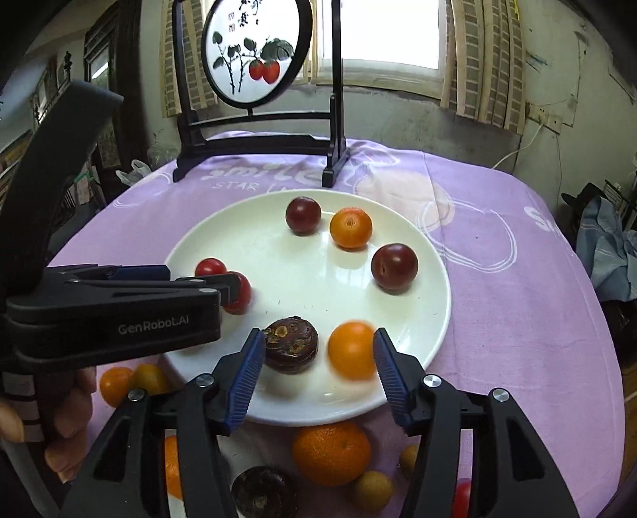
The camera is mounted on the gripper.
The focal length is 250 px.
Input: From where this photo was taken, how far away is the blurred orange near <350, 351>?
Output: 14.3 cm
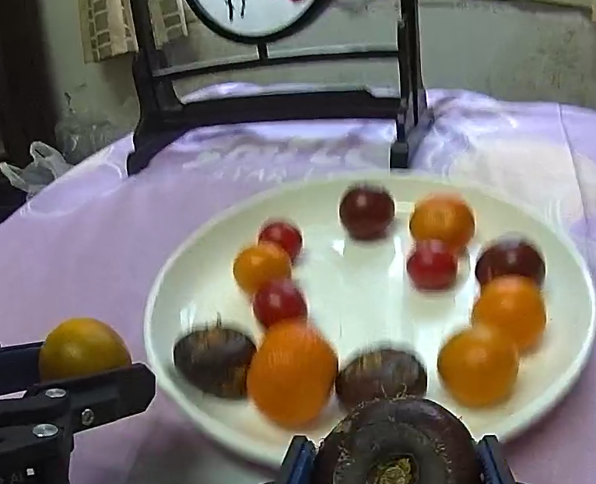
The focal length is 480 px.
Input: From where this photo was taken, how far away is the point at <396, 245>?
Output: 33.1 cm
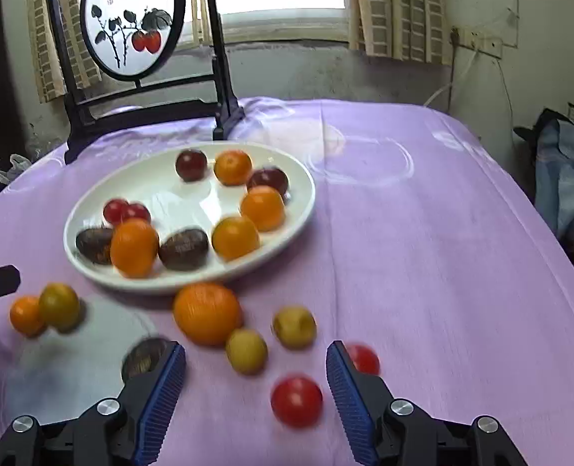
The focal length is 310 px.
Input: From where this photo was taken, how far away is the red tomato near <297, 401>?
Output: 13.9 cm
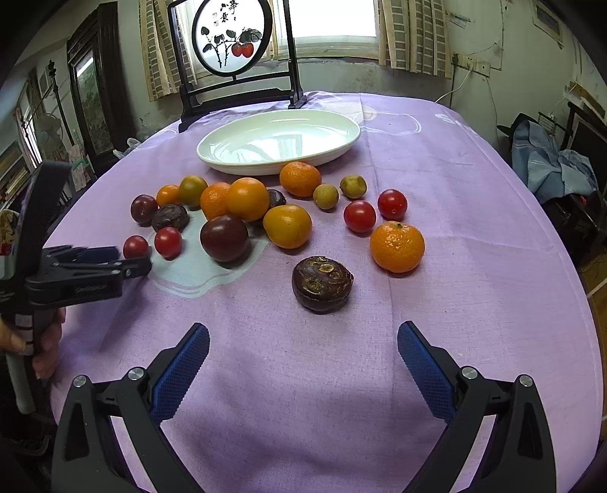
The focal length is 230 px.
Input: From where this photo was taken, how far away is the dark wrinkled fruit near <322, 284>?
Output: 14.6 cm
